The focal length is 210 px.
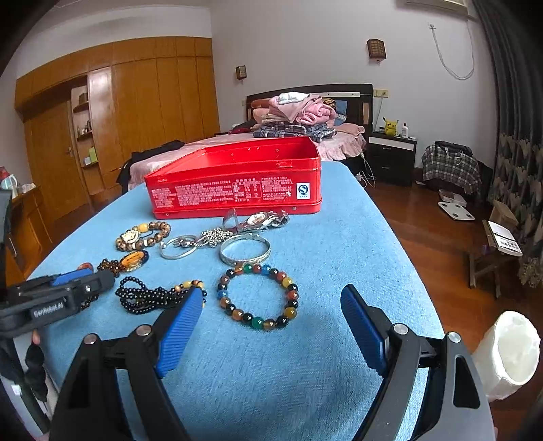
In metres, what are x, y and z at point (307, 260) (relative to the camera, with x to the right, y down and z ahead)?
(0.031, 0.025, 0.178)

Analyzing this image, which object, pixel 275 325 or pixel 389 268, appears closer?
pixel 275 325

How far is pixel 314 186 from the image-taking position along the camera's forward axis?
0.769ft

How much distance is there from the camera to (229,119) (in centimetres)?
333.9

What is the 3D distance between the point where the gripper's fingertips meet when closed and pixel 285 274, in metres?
0.032

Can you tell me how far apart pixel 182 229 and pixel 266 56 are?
3.268 m

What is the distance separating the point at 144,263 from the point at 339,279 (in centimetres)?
19.3

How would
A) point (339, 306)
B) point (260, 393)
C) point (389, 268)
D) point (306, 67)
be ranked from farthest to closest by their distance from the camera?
point (306, 67)
point (389, 268)
point (339, 306)
point (260, 393)

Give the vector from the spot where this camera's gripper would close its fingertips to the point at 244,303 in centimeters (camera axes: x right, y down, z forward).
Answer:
(-2.1, 1.6, 1.5)

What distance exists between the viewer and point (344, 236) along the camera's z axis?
20.3 centimetres

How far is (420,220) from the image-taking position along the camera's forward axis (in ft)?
3.819

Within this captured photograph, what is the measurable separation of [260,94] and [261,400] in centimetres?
338.8

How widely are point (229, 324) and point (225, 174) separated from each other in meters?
0.171

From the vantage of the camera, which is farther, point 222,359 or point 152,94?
point 152,94

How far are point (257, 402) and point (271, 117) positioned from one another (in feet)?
5.519

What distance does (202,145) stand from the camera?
1640 mm

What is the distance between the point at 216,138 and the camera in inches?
83.34

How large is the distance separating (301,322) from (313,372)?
1.43 inches

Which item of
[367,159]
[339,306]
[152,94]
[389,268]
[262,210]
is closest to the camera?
[339,306]

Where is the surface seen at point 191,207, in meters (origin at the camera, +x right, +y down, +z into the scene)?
(-0.108, -0.032, 0.265)

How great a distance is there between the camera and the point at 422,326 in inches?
4.01

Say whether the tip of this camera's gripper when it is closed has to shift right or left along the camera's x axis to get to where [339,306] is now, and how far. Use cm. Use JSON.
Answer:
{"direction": "right", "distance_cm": 4.5}

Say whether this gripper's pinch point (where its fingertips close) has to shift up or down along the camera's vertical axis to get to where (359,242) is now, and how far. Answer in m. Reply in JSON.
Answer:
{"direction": "up", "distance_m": 0.025}

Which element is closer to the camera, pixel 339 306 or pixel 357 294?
pixel 357 294

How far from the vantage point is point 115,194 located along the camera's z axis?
2.482m

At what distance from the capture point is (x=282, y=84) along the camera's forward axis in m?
2.399

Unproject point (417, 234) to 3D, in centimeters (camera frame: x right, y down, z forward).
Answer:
(88.4, 1.7, 104.5)
